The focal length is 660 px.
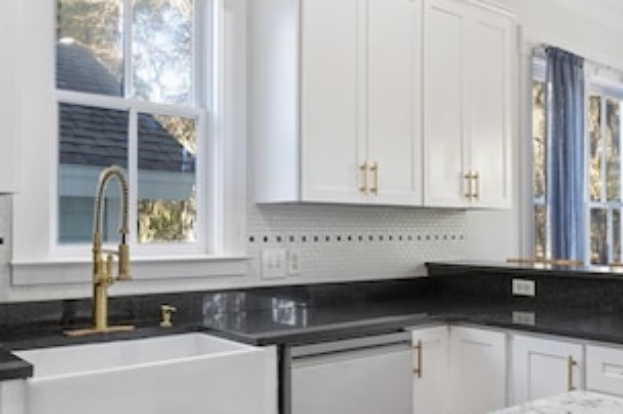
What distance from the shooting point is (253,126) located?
280 cm

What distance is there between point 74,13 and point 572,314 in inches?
91.1

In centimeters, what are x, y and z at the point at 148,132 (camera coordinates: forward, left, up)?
(265, 65, 29)

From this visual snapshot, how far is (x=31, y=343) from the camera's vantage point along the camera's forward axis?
1959 millimetres

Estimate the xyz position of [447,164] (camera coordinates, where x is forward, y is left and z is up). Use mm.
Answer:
(3157, -638, 190)

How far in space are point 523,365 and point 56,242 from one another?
5.86 ft

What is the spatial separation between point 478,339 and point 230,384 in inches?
44.0

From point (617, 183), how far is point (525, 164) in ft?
4.02

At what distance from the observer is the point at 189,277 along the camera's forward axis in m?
2.58

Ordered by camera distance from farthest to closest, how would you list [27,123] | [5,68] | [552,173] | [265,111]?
1. [552,173]
2. [265,111]
3. [27,123]
4. [5,68]

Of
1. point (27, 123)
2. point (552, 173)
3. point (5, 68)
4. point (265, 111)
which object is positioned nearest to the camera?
point (5, 68)

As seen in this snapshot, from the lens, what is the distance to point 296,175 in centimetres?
258

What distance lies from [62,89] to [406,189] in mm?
1485

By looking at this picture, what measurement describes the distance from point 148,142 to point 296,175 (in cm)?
61

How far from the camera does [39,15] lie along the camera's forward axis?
2301 mm

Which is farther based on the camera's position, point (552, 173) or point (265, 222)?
point (552, 173)

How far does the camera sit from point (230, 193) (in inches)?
107

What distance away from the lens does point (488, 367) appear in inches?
101

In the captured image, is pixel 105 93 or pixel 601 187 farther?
pixel 601 187

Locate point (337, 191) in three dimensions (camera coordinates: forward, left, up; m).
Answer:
(2.70, -0.10, 0.06)

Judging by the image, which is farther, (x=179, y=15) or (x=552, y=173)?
(x=552, y=173)

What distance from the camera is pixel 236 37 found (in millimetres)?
2768

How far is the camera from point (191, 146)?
9.03ft
